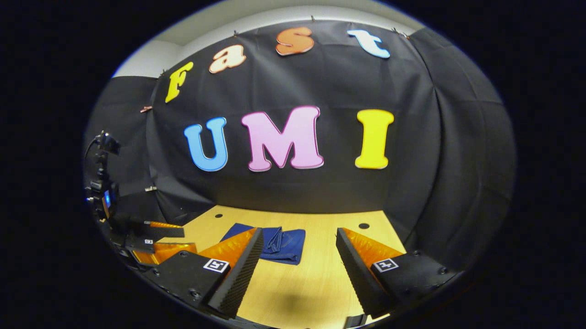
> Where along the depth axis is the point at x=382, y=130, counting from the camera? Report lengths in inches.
22.0 in
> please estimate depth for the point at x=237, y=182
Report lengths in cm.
77.5 cm
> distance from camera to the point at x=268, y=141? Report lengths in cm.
67.2 cm
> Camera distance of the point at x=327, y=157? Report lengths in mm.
651 mm
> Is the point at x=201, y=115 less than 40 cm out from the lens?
no
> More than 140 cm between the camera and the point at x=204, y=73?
no
